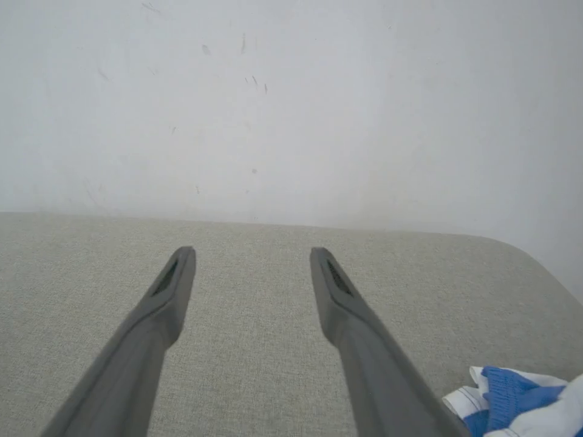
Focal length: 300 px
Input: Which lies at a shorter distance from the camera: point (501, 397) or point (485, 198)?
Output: point (501, 397)
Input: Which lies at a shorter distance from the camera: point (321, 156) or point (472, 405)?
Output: point (472, 405)
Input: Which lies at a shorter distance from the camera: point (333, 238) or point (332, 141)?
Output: point (333, 238)
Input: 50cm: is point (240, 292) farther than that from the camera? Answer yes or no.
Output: No.
